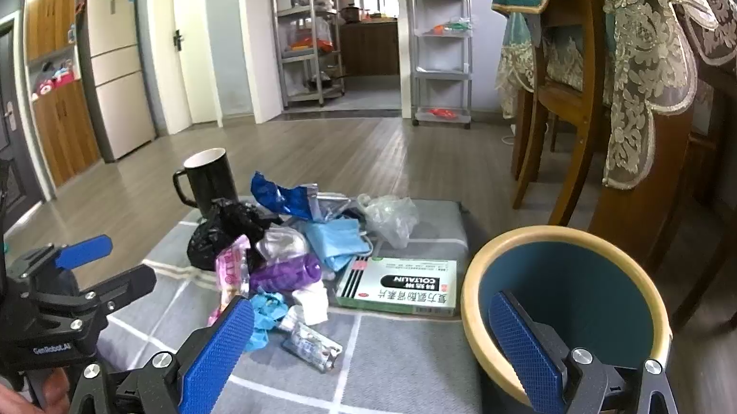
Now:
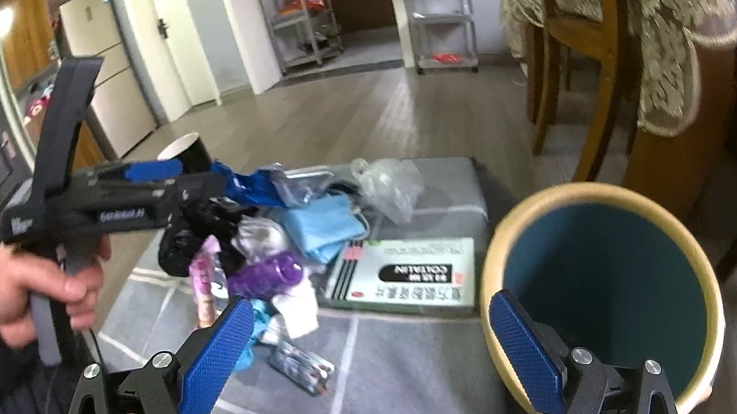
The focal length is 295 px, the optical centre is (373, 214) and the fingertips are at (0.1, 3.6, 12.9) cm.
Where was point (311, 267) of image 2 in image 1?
[325, 272]
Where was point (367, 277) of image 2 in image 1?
[372, 282]
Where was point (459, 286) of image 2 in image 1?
[444, 294]
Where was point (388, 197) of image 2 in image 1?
[391, 224]
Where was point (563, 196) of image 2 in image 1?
[535, 234]
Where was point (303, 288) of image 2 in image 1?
[319, 287]
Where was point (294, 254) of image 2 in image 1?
[316, 258]
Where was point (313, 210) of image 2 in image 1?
[331, 227]
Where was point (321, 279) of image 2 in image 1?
[331, 283]
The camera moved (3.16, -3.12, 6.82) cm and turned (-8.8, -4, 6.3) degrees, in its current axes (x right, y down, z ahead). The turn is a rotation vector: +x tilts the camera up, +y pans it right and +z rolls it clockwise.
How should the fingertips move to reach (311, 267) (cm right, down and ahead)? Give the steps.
Same point in image 1: (325, 272)
Lens distortion: small
Corrected for the turn = (325, 272) rotated by (8.8, 4, -6.3) degrees = (351, 229)
Shift in x = 351 - 311 = 40 px
Pixels from centre = 351 - 373 = -22 px
Depth = (focal length × move right - pixels from centre × move ahead) / shift = (295 × 3.16 - (-22) × 6.82) / 40 = (932.2 - (-150.04)) / 40 = 1082.24 / 40 = 27.1 cm
Right of the camera ≈ -5.8 cm
Down from the camera ≈ 5.0 cm
Offset = (right, down, depth) - fingertips = (-5.8, 5.0, 27.1) - (0.1, 3.6, 12.9) = (-5.9, 1.4, 14.2) cm
Between the fingers? no
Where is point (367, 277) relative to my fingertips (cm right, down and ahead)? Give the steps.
Same point in image 1: (372, 282)
Lens distortion: small
Corrected for the turn = (372, 282) rotated by (8.8, 4, -6.3) degrees = (397, 234)
Shift in y = 234 - 277 = -43 px
Pixels from centre = 234 - 214 = 20 px
Depth = (focal length × move down - pixels from centre × move ahead) / shift = (295 × (-3.12) - 20 × 6.82) / (-43) = (-920.4 - 136.4) / (-43) = -1056.8 / (-43) = 24.6 cm
Right of the camera = (x - centre x) × depth / focal length = (367 - 373) × 24.6 / 295 = -0.5 cm
Down from the camera = (y - centre y) × depth / focal length = (277 - 214) × 24.6 / 295 = 5.3 cm
Offset = (right, down, depth) - fingertips = (-0.5, 5.3, 24.6) - (0.1, 3.6, 12.9) = (-0.6, 1.7, 11.7) cm
Between the fingers? no
